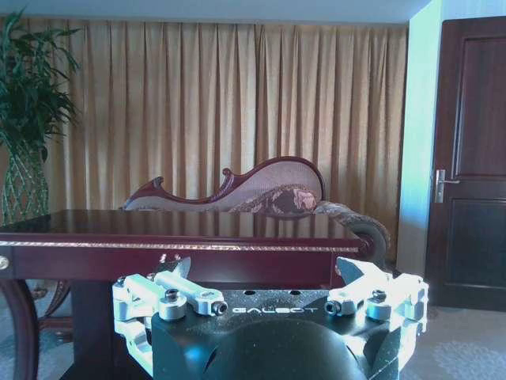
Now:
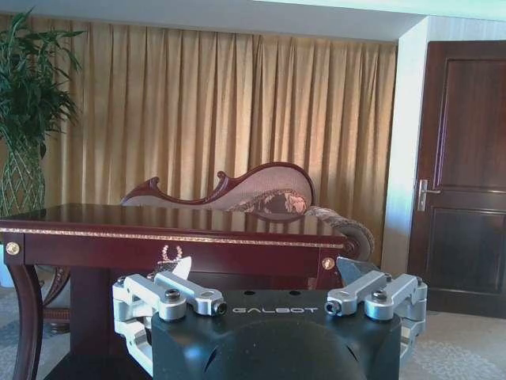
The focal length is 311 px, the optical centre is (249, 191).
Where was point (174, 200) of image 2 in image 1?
[179, 200]
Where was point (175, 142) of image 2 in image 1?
[179, 139]
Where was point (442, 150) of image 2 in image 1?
[460, 137]
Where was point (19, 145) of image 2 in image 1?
[19, 149]
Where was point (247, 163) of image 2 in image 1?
[254, 159]
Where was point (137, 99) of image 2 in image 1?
[138, 97]
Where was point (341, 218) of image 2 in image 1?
[353, 214]
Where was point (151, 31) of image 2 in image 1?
[149, 26]
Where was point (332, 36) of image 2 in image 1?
[338, 21]
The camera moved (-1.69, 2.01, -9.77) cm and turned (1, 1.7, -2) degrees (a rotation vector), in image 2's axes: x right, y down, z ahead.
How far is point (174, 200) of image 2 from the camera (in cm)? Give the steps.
Same point in image 1: (179, 200)
Lens distortion: small
With the camera's turn undone = (179, 200) rotated by (-1, -1.7, 2) degrees = (169, 203)
Parallax in x = 169 - 174 = -5 px, too small to triangulate
Depth by eye ≈ 265.7 cm
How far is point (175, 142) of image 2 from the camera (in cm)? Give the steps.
Same point in image 1: (179, 139)
Lens distortion: small
With the camera's turn undone = (179, 139) rotated by (-1, -1.7, 2) degrees = (171, 142)
Parallax in x = 171 - 175 = -4 px, too small to triangulate
Depth by eye ≈ 316.2 cm
